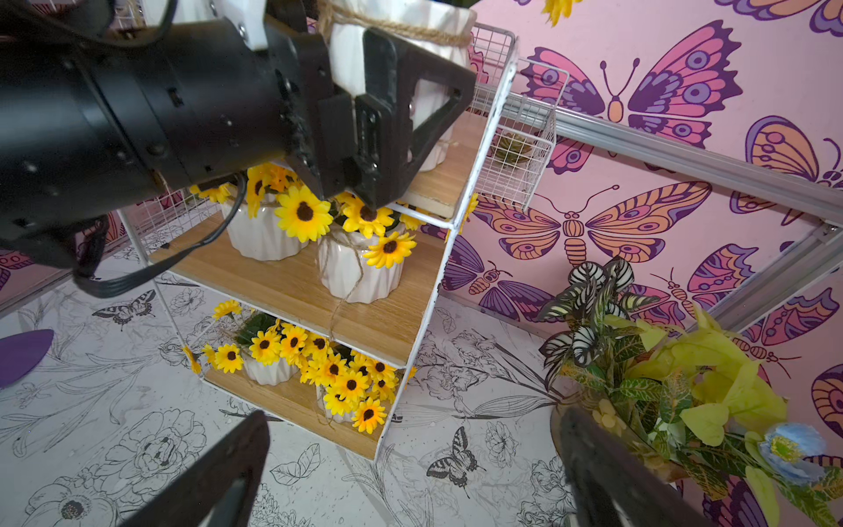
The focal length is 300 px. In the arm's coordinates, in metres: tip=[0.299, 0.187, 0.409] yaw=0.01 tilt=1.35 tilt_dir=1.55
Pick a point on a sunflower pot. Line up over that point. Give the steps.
Sunflower pot: pixel (261, 242)
Going straight down, the gripper lands: below the picture
Gap right in the picture ≈ -0.151 m
Gap up in the picture ≈ 0.212 m
Picture right, in the arm's axes = (cos(yaw), sin(yaw)) = (cos(0.01), sin(0.01)) = (1.000, 0.010)
Picture up, in the arm's axes = (-sin(yaw), cos(yaw)) = (-0.010, 1.000)
Move = gap right · picture right + gap up · picture up = -0.151 · (1.000, 0.010) + 0.212 · (-0.010, 1.000) = (-0.153, 0.210) m
Target = tip + move = (0.299, 0.187) + (-0.153, 0.210) = (0.146, 0.397) m
Distance to move = √((-0.153)² + 0.210²) = 0.260 m
Lined up to begin with (within 0.02 m)? 0.260 ≥ 0.02, so no
